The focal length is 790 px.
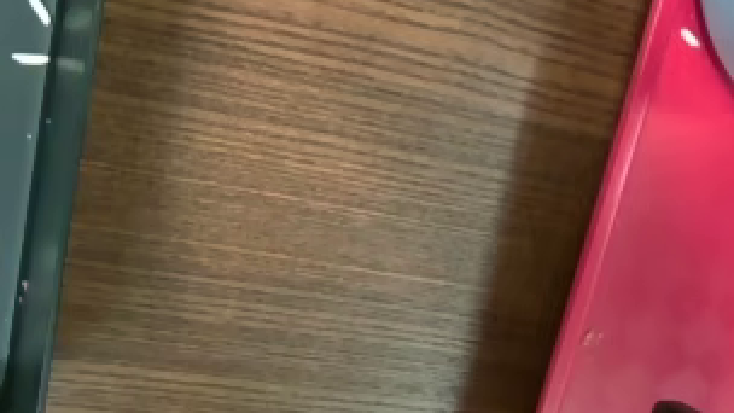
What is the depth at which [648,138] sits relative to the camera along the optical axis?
20.9cm

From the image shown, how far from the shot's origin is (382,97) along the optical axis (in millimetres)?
187

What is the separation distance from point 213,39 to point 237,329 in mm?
71

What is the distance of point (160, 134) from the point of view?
17.3 cm

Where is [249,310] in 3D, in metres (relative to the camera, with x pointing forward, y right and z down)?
(0.192, -0.029, 0.025)

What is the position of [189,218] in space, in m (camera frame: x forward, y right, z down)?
(0.181, -0.042, 0.003)

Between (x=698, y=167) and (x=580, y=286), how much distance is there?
4.4cm

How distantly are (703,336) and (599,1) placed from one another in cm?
10.1

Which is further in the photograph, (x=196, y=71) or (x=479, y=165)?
(x=479, y=165)

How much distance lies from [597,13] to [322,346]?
0.351 ft

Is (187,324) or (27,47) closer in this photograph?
(27,47)

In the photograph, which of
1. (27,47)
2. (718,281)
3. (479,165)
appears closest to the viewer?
(27,47)

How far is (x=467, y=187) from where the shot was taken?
0.200 meters

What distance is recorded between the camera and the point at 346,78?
0.183 m

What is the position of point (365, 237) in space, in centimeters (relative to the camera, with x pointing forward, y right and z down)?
(19.6, -0.1, 0.8)

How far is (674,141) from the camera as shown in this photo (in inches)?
8.34

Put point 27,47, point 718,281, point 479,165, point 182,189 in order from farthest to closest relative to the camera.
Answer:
point 718,281
point 479,165
point 182,189
point 27,47

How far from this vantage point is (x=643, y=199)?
214 mm

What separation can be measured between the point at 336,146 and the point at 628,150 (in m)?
0.077

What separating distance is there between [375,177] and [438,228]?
0.022 metres

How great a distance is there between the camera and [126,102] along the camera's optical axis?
0.553 feet

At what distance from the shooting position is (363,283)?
200 millimetres

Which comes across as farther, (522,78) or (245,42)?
(522,78)
